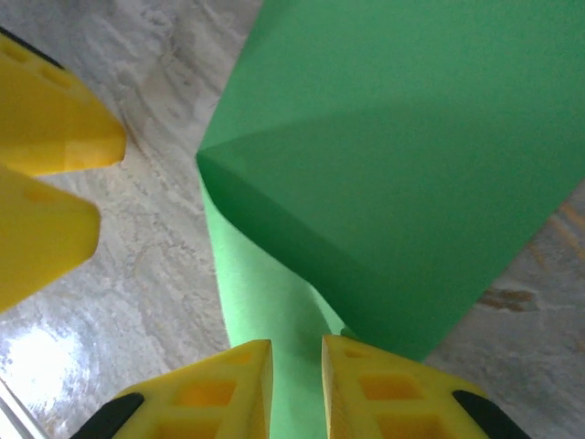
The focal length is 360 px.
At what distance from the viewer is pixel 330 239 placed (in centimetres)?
11.0

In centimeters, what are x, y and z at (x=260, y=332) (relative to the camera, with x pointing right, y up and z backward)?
(-1.1, -3.6, -11.6)

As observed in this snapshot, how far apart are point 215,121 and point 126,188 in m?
0.054

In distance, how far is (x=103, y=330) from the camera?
0.166 m

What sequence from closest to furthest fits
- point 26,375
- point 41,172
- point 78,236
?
point 78,236 → point 41,172 → point 26,375

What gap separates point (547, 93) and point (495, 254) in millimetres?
40

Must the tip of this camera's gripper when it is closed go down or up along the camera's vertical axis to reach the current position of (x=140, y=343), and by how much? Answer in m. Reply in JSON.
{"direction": "down", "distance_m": 0.019}

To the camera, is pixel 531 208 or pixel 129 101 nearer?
pixel 531 208

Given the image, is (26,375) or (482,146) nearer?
(482,146)

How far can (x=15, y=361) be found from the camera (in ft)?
0.678

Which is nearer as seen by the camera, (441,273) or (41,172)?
(441,273)

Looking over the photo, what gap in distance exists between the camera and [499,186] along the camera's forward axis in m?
0.088

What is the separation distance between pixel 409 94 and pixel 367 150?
0.018 meters

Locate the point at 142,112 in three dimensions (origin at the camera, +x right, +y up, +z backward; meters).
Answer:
(-0.060, 0.042, -0.141)

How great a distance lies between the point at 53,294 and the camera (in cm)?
18.2

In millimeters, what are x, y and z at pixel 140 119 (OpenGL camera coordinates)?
(-61, 40, -141)

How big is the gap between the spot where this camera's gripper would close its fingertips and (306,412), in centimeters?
3.0

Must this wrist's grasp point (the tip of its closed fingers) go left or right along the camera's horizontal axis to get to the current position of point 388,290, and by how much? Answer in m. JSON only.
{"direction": "right", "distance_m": 0.026}

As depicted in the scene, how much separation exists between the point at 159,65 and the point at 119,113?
29 millimetres

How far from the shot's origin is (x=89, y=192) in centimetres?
16.0

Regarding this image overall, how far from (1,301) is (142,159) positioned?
0.264ft

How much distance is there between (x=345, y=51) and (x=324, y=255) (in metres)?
0.060

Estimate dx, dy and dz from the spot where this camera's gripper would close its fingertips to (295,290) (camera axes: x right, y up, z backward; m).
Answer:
(0.000, 0.014, -0.017)

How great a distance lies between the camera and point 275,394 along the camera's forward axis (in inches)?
4.48

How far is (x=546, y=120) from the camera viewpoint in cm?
8.3

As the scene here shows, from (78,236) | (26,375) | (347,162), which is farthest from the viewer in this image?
(26,375)

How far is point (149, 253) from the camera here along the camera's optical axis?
0.147 metres
